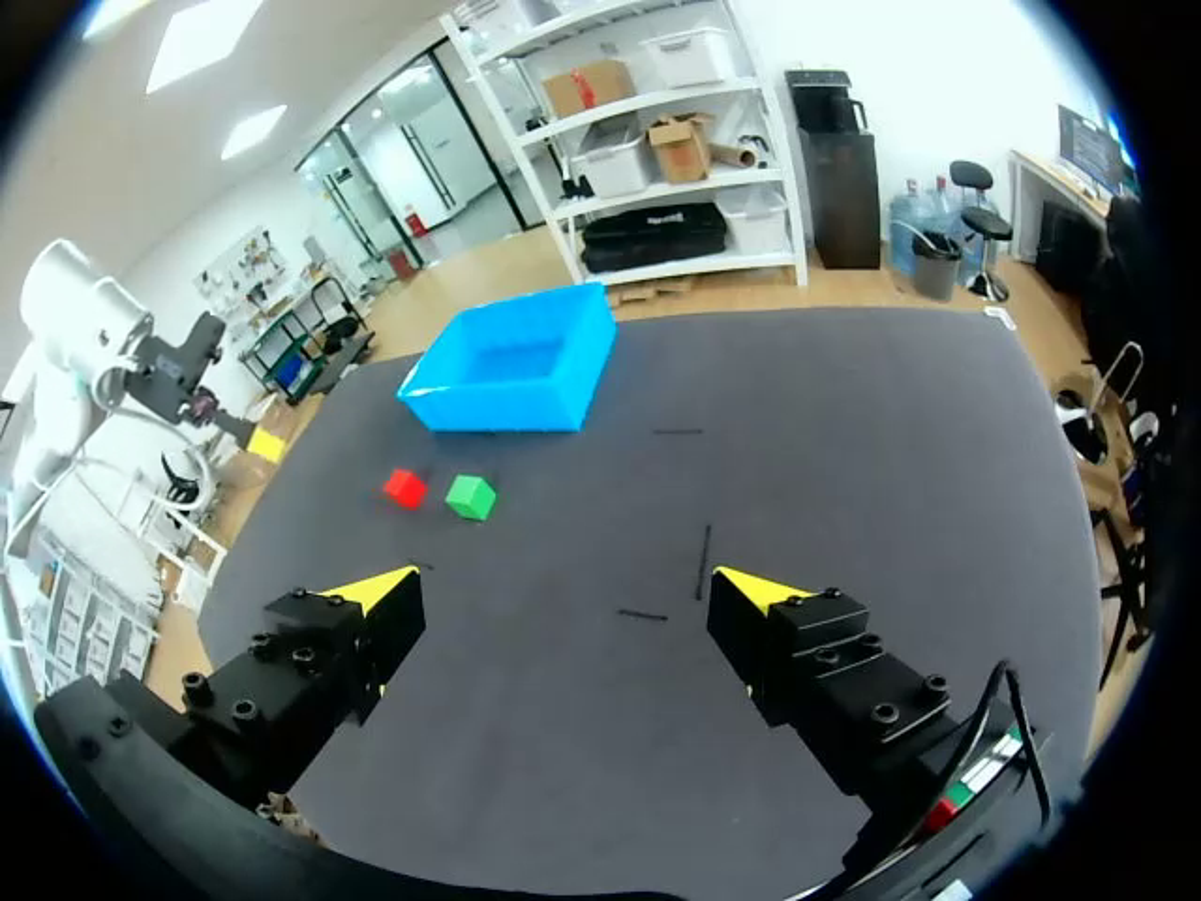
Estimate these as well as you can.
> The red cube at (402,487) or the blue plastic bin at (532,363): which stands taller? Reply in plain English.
Of the red cube at (402,487) and the blue plastic bin at (532,363), the blue plastic bin is taller.
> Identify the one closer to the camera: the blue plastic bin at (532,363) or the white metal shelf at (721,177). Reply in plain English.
Comparing the blue plastic bin at (532,363) and the white metal shelf at (721,177), the smaller distance from the camera belongs to the blue plastic bin.
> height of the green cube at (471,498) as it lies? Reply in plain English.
In this pose, the height of the green cube at (471,498) is 28 mm.
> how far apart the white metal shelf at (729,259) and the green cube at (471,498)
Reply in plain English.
In the real scene, the white metal shelf at (729,259) and the green cube at (471,498) are separated by 1699 mm, point to point.
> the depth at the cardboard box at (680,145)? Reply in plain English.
From where the picture was taken, the cardboard box at (680,145) is about 1191 mm away.
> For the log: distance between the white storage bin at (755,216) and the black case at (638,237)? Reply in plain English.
As the crow flies, the white storage bin at (755,216) to the black case at (638,237) is 573 mm.
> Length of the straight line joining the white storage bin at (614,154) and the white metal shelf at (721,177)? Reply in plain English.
A string stretched from the white storage bin at (614,154) to the white metal shelf at (721,177) would measure 435 mm.
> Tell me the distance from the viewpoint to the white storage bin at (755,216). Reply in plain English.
The white storage bin at (755,216) sits 1397 mm from the camera.
